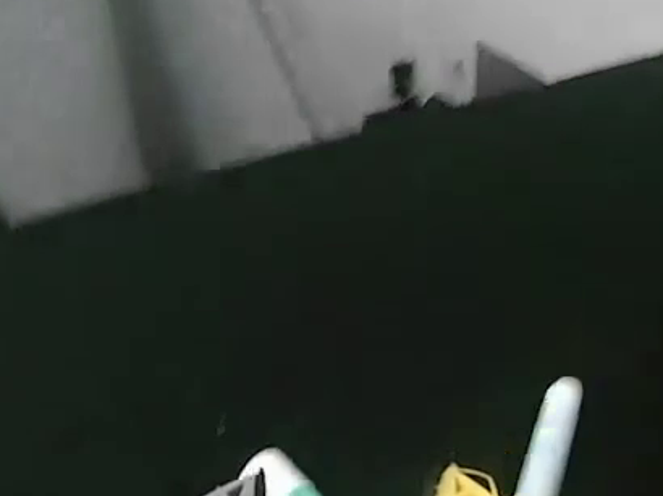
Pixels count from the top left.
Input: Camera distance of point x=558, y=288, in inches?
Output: Approximately 14 inches.
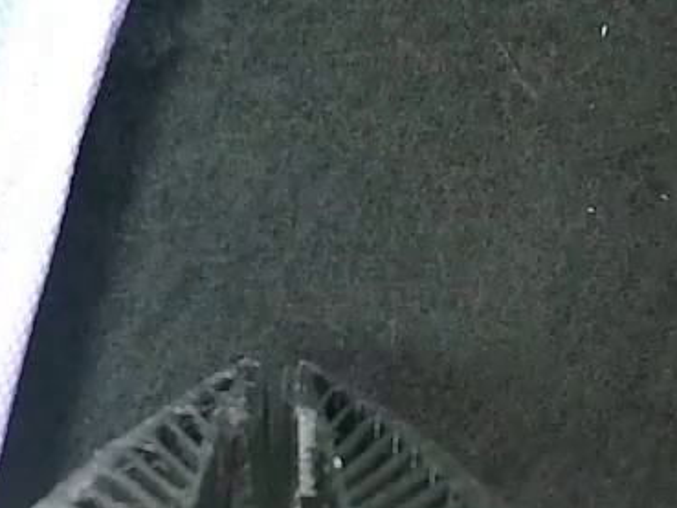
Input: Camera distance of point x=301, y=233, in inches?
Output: Approximately 6 inches.
